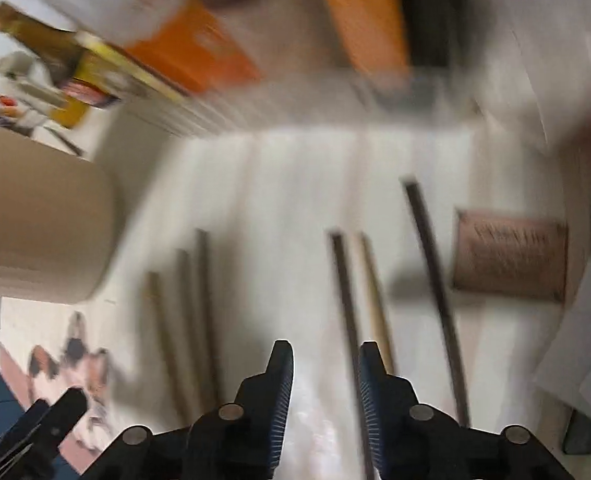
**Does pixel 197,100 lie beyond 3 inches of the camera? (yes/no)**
Yes

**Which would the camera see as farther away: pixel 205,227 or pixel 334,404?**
Pixel 205,227

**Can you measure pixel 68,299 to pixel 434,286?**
11.8 inches

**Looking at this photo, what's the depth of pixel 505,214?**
6.4 inches

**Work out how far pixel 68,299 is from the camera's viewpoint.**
9.5 inches

